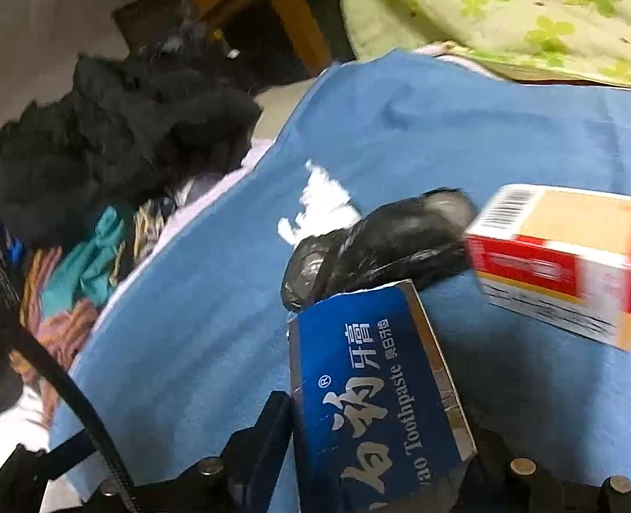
distance from camera to pixel <531, 380>? Answer: 12.0 centimeters
Would you say pixel <615, 240> sits under 4 centimeters away from the camera? Answer: No
between pixel <157, 279> and pixel <347, 121> which is further from camera Answer: Pixel <347, 121>
Report the depth value at pixel <542, 460>. Answer: 9.2 centimeters
Camera distance of pixel <342, 119>? Answer: 51.9 centimeters
depth from camera for pixel <204, 470> Answer: 7.0 centimeters
